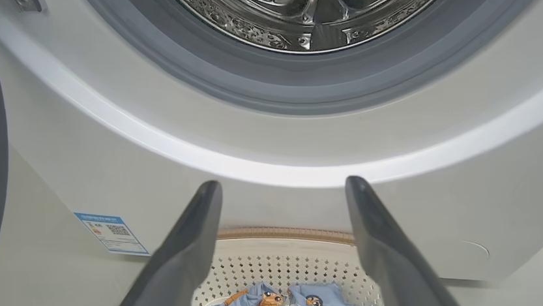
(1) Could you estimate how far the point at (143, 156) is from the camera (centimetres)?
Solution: 31.4
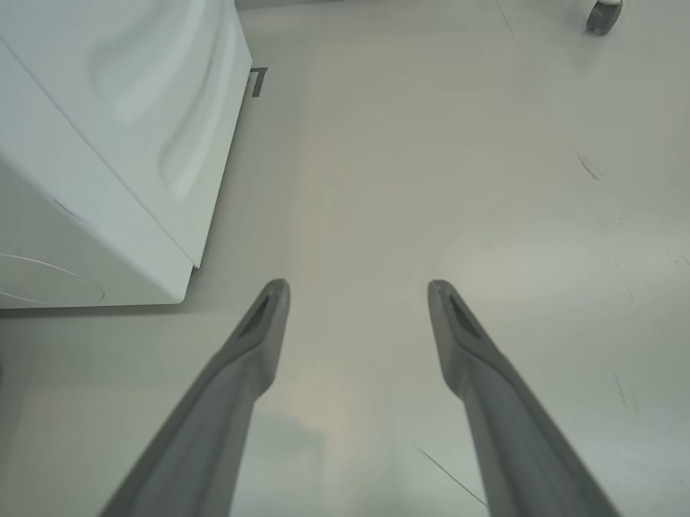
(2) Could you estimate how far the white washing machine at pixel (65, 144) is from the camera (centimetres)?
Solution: 21.6
